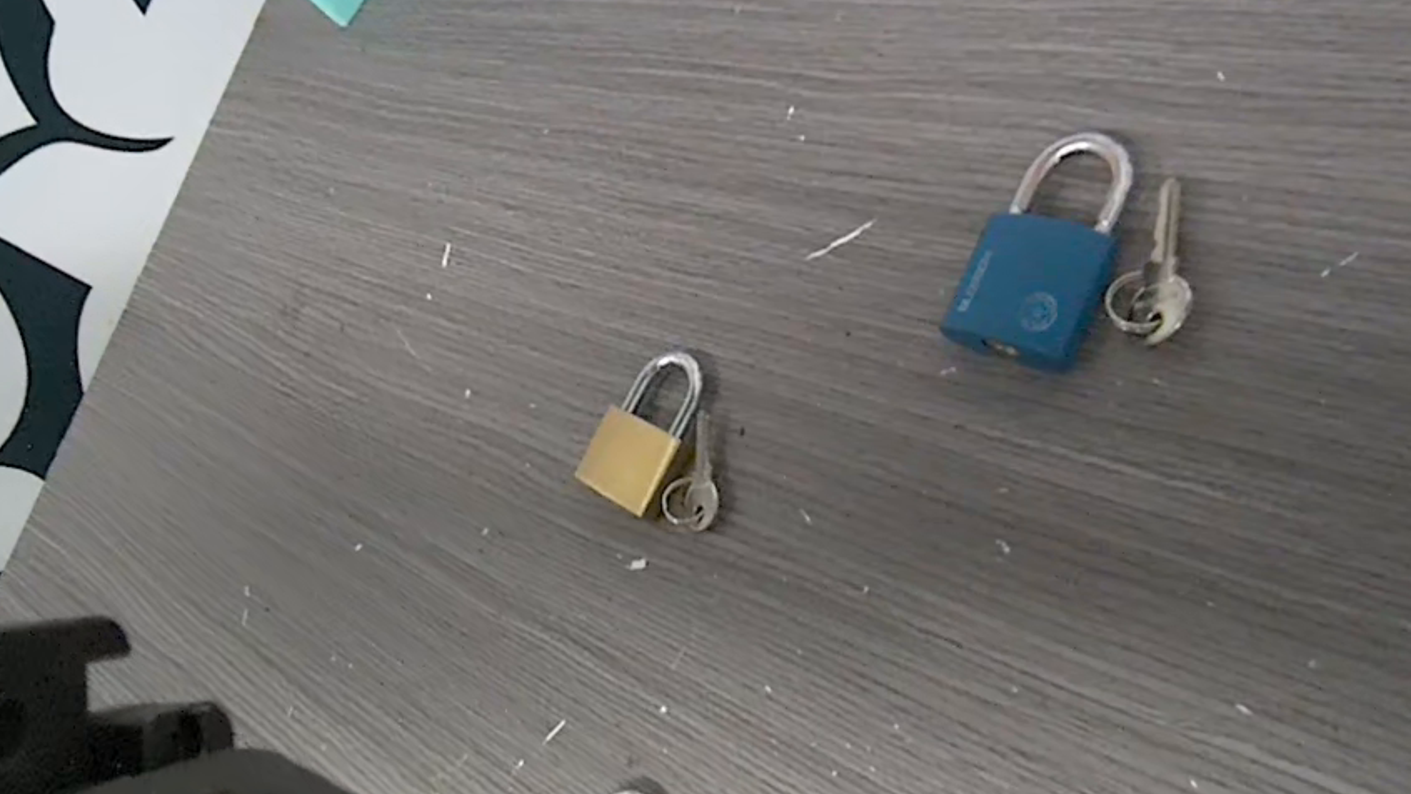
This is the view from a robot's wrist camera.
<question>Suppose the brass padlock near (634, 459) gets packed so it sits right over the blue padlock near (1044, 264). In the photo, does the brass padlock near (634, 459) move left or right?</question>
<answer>Right.</answer>
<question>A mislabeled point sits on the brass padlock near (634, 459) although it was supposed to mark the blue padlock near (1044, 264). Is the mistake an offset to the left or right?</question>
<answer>Left.</answer>
